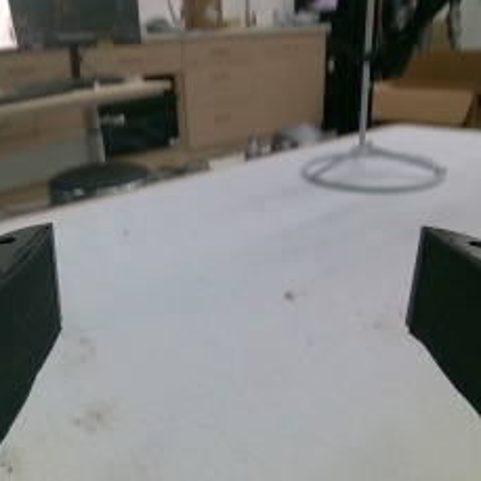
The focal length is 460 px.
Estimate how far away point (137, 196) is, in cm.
45.3
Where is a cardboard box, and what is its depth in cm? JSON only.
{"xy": [450, 91], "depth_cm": 185.1}
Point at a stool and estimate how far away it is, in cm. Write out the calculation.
Position in the image: (91, 181)
Opposite edges: (50, 189), (145, 170)
Size in the image = √((145 − 50)² + (189 − 170)²) = 97 px
True size ≈ 28.4 cm
Distance = focal length × true size / size in the image = 460 × 28.4 / 97 = 134.7 cm
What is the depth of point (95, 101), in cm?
154.2
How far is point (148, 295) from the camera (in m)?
0.272
